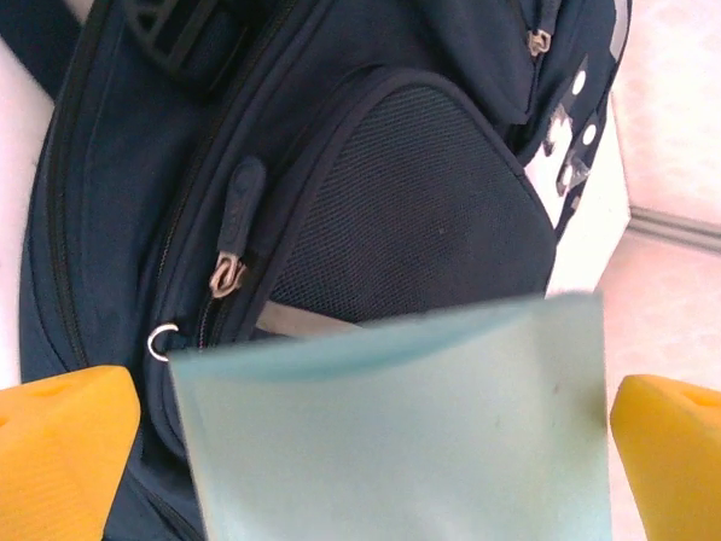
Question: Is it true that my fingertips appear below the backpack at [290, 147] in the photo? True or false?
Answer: true

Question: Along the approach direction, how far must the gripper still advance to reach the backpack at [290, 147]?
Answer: 8.6 cm

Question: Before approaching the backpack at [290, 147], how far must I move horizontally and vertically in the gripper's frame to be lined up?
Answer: left by 2.9 cm, then up by 3.4 cm

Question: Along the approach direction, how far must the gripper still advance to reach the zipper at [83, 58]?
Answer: 8.0 cm

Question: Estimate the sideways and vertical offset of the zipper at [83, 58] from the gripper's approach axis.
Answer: left by 8.7 cm, then up by 6.2 cm

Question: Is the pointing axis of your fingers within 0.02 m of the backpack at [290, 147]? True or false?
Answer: false

